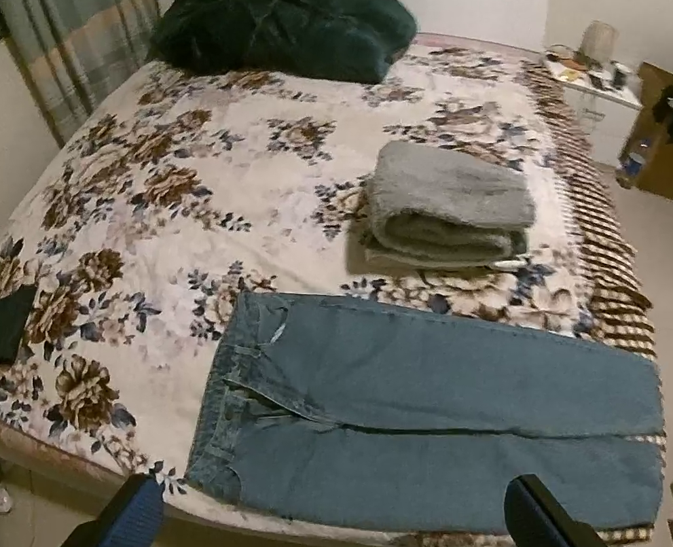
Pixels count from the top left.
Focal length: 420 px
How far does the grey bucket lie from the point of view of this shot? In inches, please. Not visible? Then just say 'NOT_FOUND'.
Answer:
NOT_FOUND
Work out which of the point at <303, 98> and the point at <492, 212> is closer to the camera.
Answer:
The point at <492, 212>.
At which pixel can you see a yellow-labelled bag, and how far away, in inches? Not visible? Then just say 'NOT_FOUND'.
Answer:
NOT_FOUND
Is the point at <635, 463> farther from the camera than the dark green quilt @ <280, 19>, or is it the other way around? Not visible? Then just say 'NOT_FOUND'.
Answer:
The dark green quilt @ <280, 19>.
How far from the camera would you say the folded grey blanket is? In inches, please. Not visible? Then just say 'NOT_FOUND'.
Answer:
Approximately 25.8 in.
